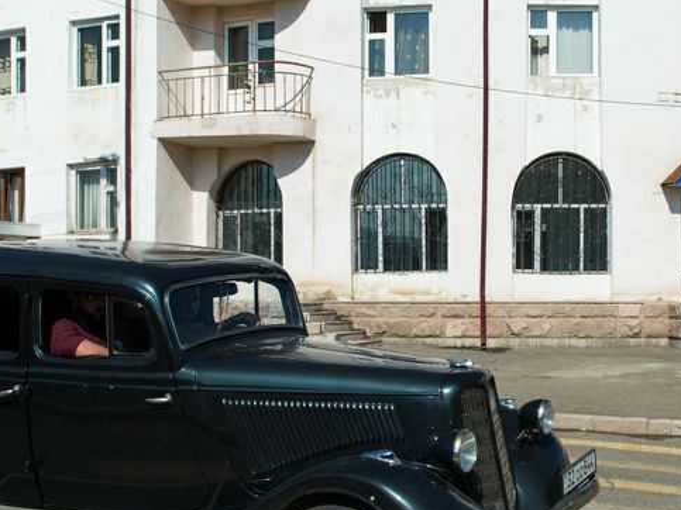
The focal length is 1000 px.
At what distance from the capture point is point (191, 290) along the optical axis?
5458mm

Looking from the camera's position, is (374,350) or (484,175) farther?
(484,175)

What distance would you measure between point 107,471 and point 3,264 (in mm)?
1367

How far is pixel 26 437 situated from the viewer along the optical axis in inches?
220

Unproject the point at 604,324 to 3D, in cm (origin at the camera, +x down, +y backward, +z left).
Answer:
(142, -1993, -537)

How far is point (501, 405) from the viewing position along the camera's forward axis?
5.83 m

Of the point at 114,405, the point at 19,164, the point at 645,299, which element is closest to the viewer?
the point at 114,405

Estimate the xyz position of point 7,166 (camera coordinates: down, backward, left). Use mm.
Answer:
(-2118, -25339, 7998)

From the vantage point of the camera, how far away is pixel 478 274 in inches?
816

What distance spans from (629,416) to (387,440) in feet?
23.0

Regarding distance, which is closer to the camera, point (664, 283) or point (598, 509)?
point (598, 509)

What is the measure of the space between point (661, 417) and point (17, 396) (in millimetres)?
7516

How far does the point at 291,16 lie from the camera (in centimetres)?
2237

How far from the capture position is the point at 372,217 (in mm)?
21704

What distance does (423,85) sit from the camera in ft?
69.5

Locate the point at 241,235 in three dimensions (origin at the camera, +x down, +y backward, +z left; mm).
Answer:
(-433, -23595, 2252)

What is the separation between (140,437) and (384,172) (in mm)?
16767

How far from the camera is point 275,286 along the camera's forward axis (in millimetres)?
6209

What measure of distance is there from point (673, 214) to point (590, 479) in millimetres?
15692

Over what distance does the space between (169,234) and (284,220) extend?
2.72m

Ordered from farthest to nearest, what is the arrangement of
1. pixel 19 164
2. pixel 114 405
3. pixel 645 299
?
1. pixel 19 164
2. pixel 645 299
3. pixel 114 405

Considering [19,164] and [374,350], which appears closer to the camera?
[374,350]

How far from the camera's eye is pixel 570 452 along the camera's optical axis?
9247mm
